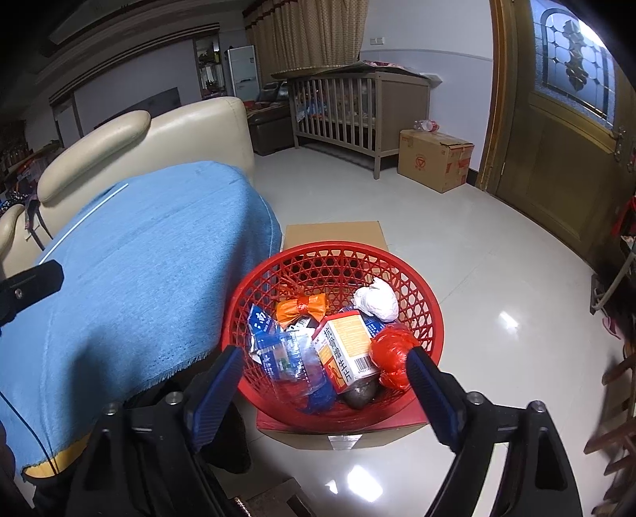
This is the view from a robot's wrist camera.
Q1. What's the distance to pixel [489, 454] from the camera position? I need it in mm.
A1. It's 43 mm away.

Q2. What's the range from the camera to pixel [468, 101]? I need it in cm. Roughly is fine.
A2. Estimated at 128 cm.

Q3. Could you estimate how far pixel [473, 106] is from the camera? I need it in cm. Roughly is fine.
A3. That's 128 cm.

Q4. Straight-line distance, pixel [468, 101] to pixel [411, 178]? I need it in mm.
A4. Roughly 880 mm.

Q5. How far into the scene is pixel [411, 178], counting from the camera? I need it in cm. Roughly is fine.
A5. It's 174 cm away.

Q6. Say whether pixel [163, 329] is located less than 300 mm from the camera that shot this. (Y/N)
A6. Y.

